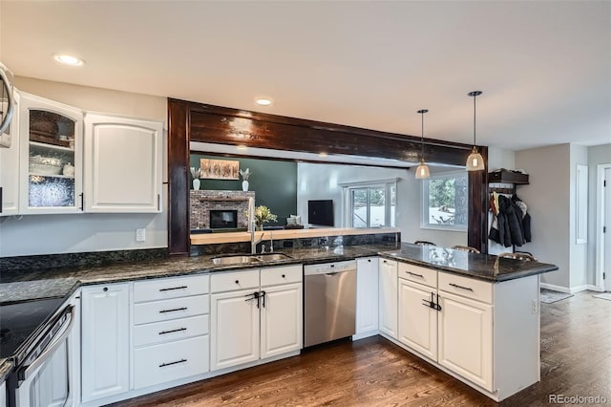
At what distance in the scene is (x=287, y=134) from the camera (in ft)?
11.4

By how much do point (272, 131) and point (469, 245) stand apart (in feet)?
12.8

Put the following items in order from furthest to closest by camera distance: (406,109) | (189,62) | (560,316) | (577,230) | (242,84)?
1. (577,230)
2. (560,316)
3. (406,109)
4. (242,84)
5. (189,62)

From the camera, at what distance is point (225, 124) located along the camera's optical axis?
10.3ft

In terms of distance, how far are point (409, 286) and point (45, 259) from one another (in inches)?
122

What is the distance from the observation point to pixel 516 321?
228cm

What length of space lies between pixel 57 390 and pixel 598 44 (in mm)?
3673

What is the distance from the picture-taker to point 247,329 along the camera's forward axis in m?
2.62

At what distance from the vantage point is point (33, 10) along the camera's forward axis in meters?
1.60

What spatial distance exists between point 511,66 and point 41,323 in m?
3.17

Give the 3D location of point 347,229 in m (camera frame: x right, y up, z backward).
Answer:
(0.58, -0.36, -4.20)

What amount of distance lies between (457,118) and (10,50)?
13.0 ft

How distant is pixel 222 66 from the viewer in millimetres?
2242

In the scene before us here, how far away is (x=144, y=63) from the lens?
2.19 metres

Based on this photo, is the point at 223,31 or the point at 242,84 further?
the point at 242,84

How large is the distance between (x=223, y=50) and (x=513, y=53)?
188 centimetres

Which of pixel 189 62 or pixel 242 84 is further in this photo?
pixel 242 84

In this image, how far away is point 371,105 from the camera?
3.08 m

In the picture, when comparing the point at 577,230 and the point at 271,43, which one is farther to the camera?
the point at 577,230

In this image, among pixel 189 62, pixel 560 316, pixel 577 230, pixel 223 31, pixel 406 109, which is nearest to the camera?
pixel 223 31

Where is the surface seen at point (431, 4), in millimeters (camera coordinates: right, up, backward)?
(621, 977, -1517)

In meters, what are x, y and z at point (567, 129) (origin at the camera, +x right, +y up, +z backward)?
(3.40, 0.96, -4.01)

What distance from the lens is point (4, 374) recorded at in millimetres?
1047
